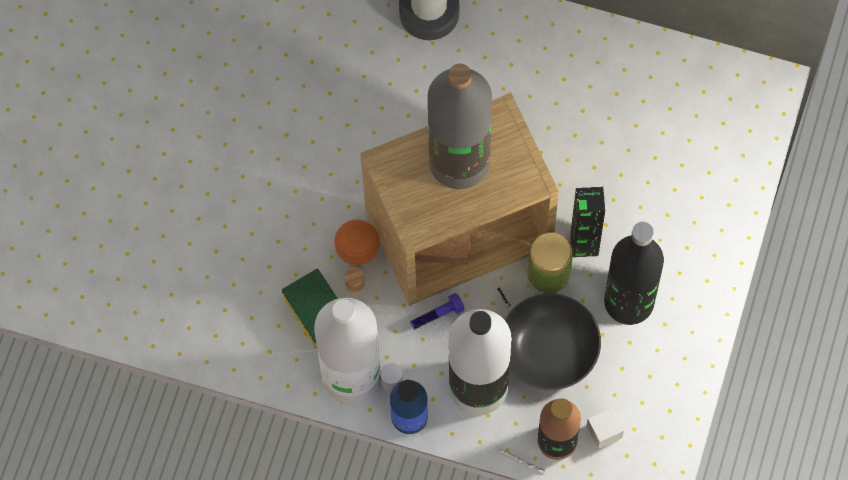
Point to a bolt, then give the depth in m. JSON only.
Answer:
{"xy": [440, 311], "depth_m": 3.920}

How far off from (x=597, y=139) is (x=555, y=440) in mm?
524

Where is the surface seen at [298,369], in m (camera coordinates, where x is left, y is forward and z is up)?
(0.187, 3.915, -0.193)

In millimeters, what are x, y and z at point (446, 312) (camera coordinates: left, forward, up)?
(-34, 3923, -108)

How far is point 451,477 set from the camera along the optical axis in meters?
4.493

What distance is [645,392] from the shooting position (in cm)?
389.7

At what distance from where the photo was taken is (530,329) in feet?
12.887

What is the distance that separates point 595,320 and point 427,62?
50.4cm

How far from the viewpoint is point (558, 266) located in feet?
12.660

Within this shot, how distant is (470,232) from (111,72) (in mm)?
626

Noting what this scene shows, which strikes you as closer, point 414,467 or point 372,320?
point 372,320

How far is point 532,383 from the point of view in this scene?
152.57 inches

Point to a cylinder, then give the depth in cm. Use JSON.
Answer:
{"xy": [390, 376], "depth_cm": 386.7}

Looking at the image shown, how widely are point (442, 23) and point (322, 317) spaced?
0.617 meters

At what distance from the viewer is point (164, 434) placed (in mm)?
4524

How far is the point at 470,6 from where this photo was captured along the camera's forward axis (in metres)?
4.116

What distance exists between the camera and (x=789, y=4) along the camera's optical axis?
3899 mm

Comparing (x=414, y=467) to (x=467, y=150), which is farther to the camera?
(x=414, y=467)

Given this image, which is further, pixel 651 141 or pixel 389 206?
pixel 651 141
